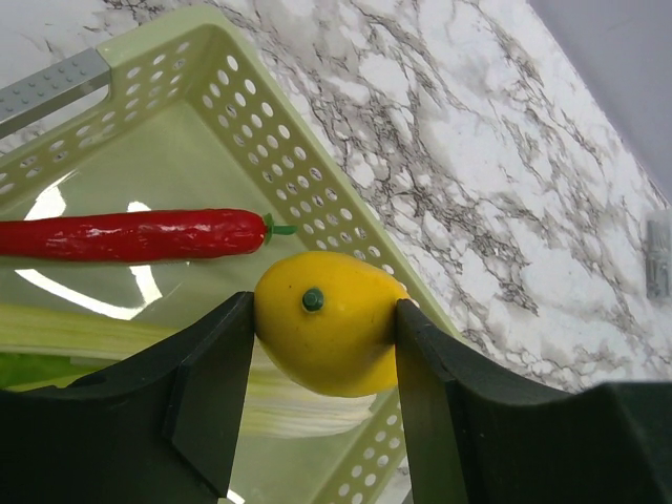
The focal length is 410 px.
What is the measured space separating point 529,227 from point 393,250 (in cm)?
27.2

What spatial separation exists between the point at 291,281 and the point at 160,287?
6.13 inches

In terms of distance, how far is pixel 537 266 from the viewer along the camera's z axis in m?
0.453

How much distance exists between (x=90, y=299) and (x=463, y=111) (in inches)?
14.54

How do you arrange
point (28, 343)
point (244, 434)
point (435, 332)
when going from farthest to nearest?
point (244, 434) > point (28, 343) > point (435, 332)

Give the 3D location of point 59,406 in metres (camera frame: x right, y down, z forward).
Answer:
(-0.032, 0.017, 0.046)

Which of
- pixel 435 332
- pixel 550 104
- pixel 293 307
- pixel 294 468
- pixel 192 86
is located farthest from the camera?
pixel 550 104

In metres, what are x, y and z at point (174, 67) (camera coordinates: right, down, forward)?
(-0.089, -0.103, 0.222)

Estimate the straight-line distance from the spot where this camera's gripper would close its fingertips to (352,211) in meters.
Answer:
0.106

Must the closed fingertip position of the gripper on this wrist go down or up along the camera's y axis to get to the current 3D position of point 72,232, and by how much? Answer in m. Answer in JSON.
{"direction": "up", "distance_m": 0.032}

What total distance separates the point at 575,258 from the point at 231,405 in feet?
1.619

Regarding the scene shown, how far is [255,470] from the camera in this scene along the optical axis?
0.894 feet

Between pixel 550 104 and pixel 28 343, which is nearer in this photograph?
pixel 28 343

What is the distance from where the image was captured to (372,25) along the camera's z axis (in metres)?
0.368

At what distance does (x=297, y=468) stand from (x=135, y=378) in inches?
9.78

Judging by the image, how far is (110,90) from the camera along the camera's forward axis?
0.195 meters

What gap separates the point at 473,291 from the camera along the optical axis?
39.7 centimetres

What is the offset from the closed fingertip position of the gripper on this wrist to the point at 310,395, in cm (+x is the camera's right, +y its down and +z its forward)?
(-1.0, 6.1, 8.7)

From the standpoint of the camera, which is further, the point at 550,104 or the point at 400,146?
the point at 550,104

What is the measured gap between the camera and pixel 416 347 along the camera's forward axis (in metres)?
0.104

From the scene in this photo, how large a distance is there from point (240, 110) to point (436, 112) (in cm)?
22.2

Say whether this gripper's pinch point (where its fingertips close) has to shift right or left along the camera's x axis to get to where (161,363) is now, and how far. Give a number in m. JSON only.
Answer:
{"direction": "left", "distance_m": 0.030}

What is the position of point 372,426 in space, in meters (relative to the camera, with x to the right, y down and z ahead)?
(0.025, 0.129, 0.313)

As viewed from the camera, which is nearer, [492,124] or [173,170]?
[173,170]

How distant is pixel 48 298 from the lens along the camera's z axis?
22.5cm

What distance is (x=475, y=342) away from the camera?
1.283 feet

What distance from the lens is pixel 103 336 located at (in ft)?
0.555
